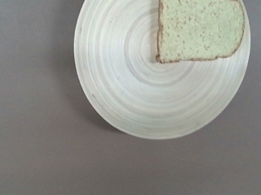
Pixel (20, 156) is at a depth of 52.5cm.
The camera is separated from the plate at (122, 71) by 52.5cm.
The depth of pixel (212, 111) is 55.7cm.
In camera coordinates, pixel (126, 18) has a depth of 50.7cm.
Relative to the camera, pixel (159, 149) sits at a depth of 59.2cm.
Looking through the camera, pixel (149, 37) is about 52.9cm away.
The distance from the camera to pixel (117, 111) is 51.8cm.
